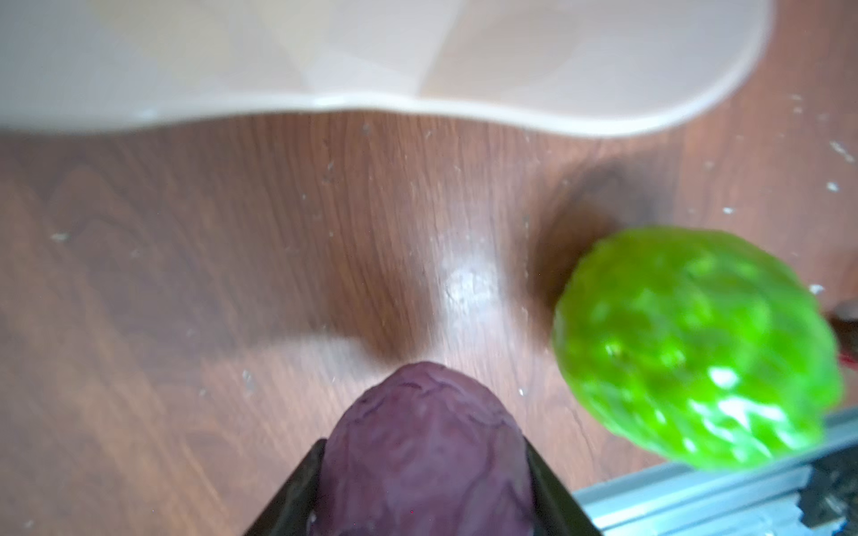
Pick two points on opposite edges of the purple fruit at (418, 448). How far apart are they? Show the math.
True size ~ 5.0 cm
Opposite edges: (325, 448), (525, 448)
Size in the image = 525 - 325 = 200 px
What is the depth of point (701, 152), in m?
0.126
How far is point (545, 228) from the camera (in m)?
0.125
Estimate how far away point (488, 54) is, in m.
0.100
